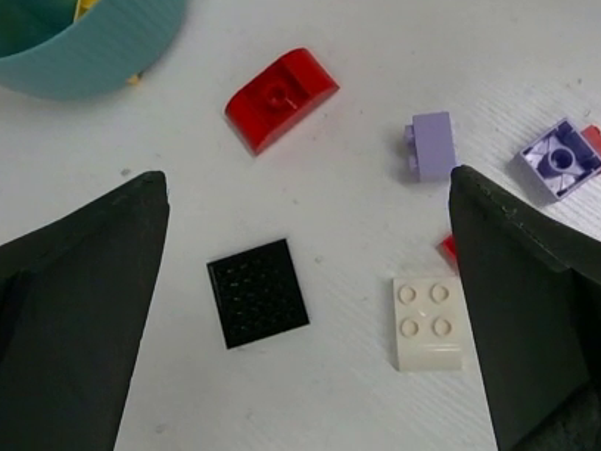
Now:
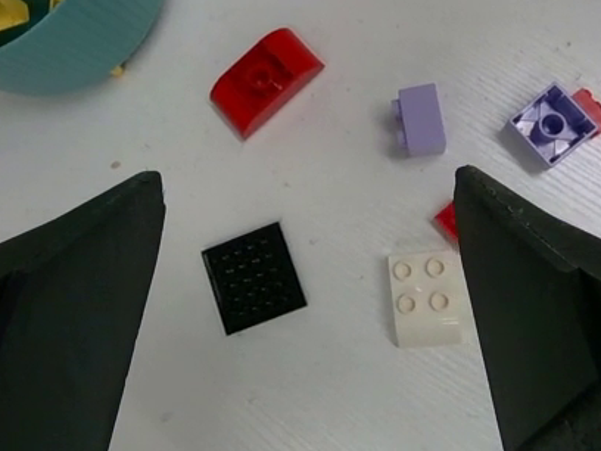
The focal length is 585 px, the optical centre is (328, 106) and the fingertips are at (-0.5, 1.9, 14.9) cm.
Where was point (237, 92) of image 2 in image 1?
[253, 107]
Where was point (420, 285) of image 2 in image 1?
[424, 309]
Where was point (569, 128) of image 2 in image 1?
[577, 164]
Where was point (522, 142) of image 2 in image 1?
[530, 174]
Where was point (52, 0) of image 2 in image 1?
[78, 7]
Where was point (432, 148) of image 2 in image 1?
[442, 174]
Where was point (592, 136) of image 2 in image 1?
[599, 172]
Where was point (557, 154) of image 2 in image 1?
[564, 188]
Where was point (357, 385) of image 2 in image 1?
[355, 406]
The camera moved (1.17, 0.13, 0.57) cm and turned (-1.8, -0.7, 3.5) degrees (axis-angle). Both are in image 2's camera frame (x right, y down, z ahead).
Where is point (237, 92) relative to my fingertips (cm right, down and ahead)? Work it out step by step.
In image 1: (253, 107)
Lens distortion: small
With the camera's turn undone = (253, 107) rotated by (1.8, 0.7, -3.5) degrees = (260, 93)
Shift in x = 260 − 237 = 23 px
Pixels from centre = 260 − 328 = -68 px
Depth = (focal length × move right − pixels from centre × move ahead) / shift = (585 × 1.17 − (-68) × 0.57) / 23 = (684.45 − (-38.76)) / 23 = 723.21 / 23 = 31.4 cm
Right of the camera = (x − centre x) × depth / focal length = (237 − 328) × 31.4 / 585 = -4.9 cm
Down from the camera = (y − centre y) × depth / focal length = (92 − 106) × 31.4 / 585 = -0.8 cm
Offset = (right, down, depth) − fingertips = (-4.9, -0.8, 31.4) − (-0.5, 1.9, 14.9) = (-4.4, -2.7, 16.5) cm
Between the fingers? no
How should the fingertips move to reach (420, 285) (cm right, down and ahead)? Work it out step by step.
In image 1: (424, 309)
Lens distortion: small
With the camera's turn undone = (424, 309) rotated by (1.8, 0.7, -3.5) degrees = (442, 283)
Shift in x = 442 − 420 = 22 px
Pixels from centre = 442 − 328 = 114 px
Depth = (focal length × move right − pixels from centre × move ahead) / shift = (585 × 1.17 − 114 × 0.57) / 22 = (684.45 − 64.98) / 22 = 619.47 / 22 = 28.2 cm
Right of the camera = (x − centre x) × depth / focal length = (420 − 328) × 28.2 / 585 = 4.4 cm
Down from the camera = (y − centre y) × depth / focal length = (285 − 106) × 28.2 / 585 = 8.6 cm
Offset = (right, down, depth) − fingertips = (4.4, 8.6, 28.2) − (-0.5, 1.9, 14.9) = (4.9, 6.7, 13.3) cm
Between the fingers? no
